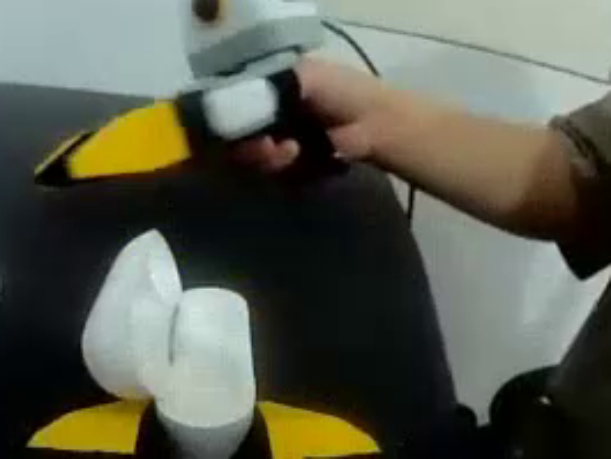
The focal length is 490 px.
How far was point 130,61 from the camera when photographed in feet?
2.29

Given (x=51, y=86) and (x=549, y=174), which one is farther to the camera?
(x=51, y=86)

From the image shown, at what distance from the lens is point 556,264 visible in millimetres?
787

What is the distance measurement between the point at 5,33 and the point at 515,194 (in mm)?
801

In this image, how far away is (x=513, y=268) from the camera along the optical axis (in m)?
0.79

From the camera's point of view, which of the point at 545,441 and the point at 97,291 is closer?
the point at 97,291

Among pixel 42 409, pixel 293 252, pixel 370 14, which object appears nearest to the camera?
pixel 42 409

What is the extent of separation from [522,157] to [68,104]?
521mm

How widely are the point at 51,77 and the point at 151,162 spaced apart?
65.8cm

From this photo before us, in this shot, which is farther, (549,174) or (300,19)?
(549,174)

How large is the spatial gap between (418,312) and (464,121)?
15.9 cm

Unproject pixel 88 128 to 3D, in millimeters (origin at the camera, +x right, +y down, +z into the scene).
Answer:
(-213, -100, 443)

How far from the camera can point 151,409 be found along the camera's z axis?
0.10 metres

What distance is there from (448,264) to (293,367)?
0.67 meters

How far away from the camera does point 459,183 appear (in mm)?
315

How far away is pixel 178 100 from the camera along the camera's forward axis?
20.1cm

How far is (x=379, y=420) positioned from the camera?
14.1 cm

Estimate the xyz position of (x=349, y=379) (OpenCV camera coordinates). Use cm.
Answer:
(1.6, 5.0, 15.9)

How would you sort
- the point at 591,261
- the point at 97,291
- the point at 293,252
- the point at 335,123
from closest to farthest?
1. the point at 97,291
2. the point at 293,252
3. the point at 335,123
4. the point at 591,261

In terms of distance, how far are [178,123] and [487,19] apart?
64.0 cm

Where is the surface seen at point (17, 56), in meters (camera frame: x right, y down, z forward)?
(-0.484, -0.293, 0.688)

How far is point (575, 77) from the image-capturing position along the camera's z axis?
2.295ft

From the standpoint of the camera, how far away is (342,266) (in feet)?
0.79
